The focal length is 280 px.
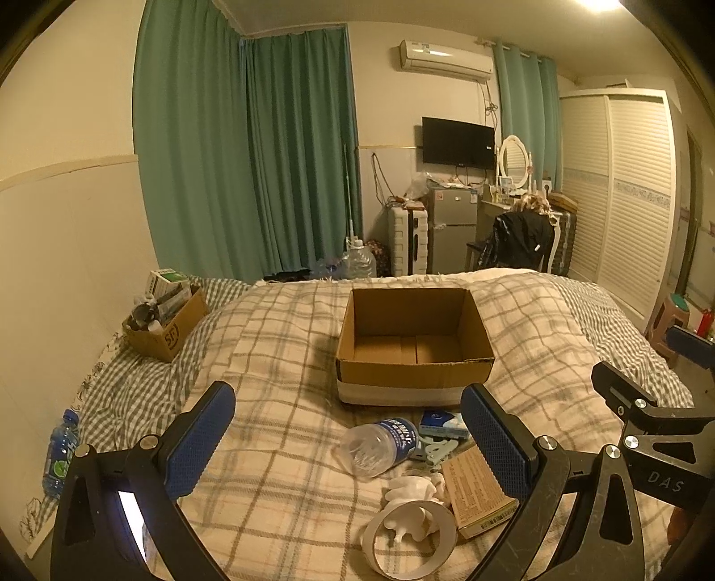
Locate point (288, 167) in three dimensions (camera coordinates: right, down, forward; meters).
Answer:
(-0.518, -1.230, 2.189)

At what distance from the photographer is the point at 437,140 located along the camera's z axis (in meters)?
2.011

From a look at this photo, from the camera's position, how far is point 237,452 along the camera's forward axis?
10.20 inches

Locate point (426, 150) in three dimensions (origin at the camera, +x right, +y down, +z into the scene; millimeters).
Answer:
(698, -1367, 2073)

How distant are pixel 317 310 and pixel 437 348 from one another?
0.262 metres

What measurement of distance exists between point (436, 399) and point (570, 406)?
7.74 inches

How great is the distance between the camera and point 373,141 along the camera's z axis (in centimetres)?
209.6

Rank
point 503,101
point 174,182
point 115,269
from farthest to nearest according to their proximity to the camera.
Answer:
point 503,101, point 174,182, point 115,269

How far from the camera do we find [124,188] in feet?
1.972

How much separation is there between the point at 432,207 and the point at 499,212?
602 millimetres

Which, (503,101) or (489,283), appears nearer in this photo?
(489,283)

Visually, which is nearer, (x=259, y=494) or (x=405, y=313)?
(x=259, y=494)

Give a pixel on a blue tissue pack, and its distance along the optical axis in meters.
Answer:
(443, 423), 0.330 meters

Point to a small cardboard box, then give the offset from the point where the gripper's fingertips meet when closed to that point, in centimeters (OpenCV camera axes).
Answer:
(168, 320), offset (-42.8, 0.0, 42.8)

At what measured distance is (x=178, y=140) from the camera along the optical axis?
0.931 m

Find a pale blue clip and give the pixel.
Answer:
(440, 449)

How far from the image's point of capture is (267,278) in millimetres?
2470

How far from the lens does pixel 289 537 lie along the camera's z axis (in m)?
0.171

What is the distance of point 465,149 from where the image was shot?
203.8 centimetres

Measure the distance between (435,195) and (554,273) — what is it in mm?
1567

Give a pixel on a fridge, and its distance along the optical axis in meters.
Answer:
(452, 242), 2.098 meters

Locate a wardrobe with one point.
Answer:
(626,192)

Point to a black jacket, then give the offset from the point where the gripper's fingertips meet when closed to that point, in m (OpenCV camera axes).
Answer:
(519, 242), offset (0.990, -0.402, 1.200)
